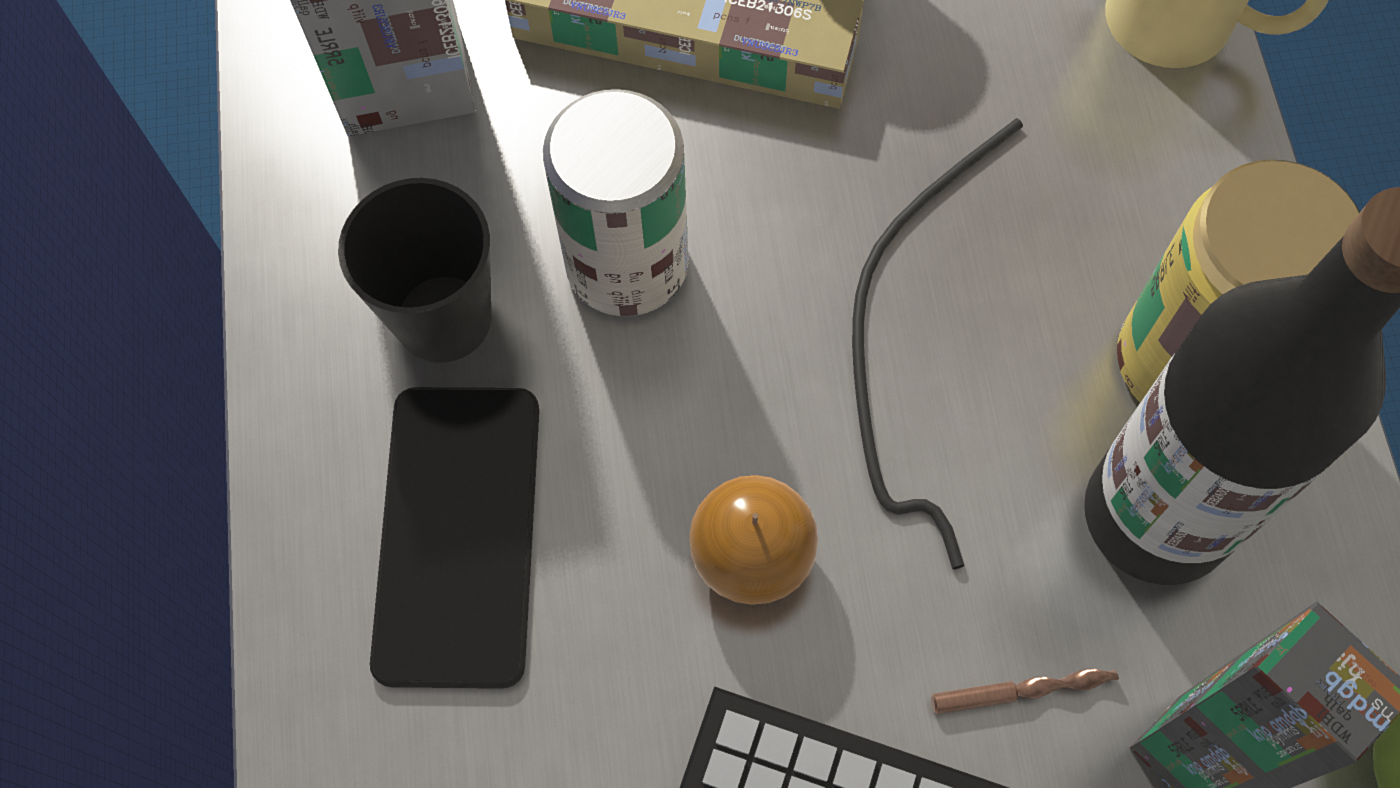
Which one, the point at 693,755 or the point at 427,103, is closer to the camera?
the point at 693,755

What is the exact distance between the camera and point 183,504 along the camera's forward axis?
123.6 cm

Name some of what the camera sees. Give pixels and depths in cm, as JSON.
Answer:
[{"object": "bottle", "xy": [1251, 408], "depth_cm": 58.0}]

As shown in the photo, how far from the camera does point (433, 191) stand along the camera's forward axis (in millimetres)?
757

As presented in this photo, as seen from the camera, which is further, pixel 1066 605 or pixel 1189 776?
pixel 1066 605

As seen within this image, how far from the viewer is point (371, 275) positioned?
77.5cm

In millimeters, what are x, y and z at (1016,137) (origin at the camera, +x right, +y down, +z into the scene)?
(175, -142, 856)

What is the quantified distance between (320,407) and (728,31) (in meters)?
0.30

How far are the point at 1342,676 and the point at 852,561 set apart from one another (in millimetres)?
262

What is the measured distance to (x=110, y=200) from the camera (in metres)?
1.16

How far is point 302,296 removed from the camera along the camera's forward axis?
32.47 inches

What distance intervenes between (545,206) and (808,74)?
0.16 metres

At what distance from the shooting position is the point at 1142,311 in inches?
29.62

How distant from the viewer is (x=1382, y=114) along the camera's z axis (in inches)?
67.73

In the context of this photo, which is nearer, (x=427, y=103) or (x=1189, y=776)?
(x=1189, y=776)

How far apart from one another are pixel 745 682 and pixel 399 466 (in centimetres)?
20.5

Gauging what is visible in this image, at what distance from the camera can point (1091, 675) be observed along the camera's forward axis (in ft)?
2.42

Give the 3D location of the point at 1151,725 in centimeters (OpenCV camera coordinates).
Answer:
(21.4, 15.7, 73.2)
